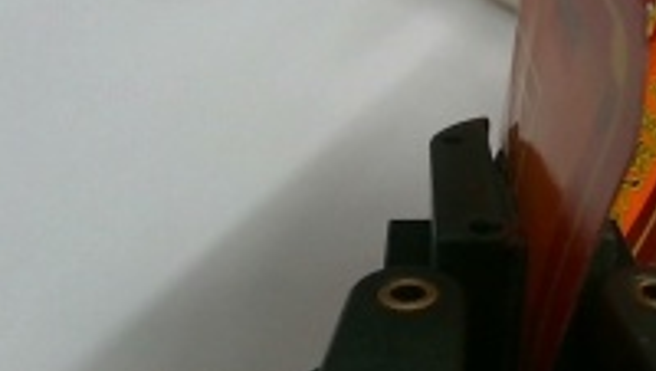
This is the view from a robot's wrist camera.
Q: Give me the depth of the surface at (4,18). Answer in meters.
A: 0.34 m.
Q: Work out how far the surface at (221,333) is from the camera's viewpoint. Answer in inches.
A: 10 in.
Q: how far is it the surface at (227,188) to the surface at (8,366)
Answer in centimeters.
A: 10 cm.
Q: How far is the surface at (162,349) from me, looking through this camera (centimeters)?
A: 25 cm.
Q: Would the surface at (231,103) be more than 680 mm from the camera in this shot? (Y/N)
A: N.
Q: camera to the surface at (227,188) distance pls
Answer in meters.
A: 0.29 m.
